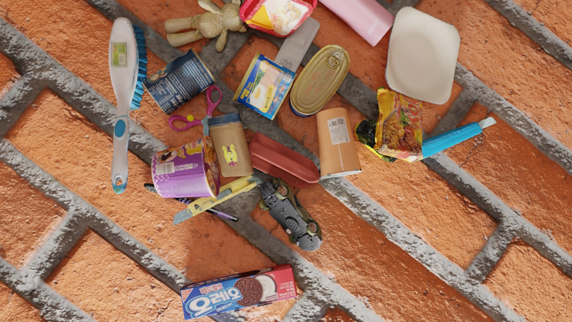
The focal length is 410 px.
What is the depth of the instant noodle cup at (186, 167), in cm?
73.3
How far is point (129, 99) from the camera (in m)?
0.69
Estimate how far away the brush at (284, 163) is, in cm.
76.0
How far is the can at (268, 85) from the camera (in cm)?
76.2
